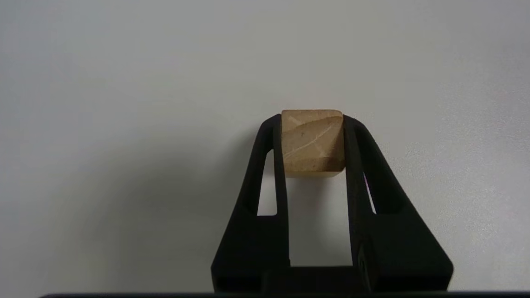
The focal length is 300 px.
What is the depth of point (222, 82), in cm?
16.4
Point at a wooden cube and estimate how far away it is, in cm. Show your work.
Location: (312, 142)
Opposite edges: (312, 109), (313, 176)
Size in the image = sqrt((313 - 312)^2 + (176 - 109)^2) = 67 px
Physical size ≈ 2.6 cm
Depth = focal length * physical size / size in the image = 300 * 2.6 / 67 = 11.6 cm
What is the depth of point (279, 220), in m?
0.081
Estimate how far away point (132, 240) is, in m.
0.149
